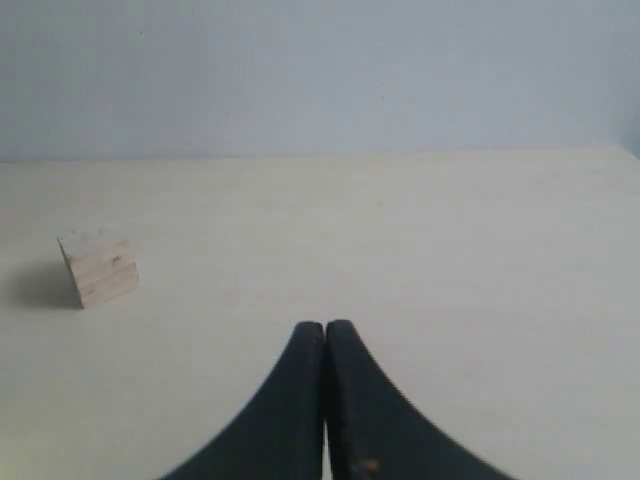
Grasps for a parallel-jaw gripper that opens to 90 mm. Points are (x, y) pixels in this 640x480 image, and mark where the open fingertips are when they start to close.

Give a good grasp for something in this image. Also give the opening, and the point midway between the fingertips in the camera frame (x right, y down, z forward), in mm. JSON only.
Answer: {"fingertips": [[55, 278], [142, 255]], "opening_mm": 72, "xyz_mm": [-194, 41, 443]}

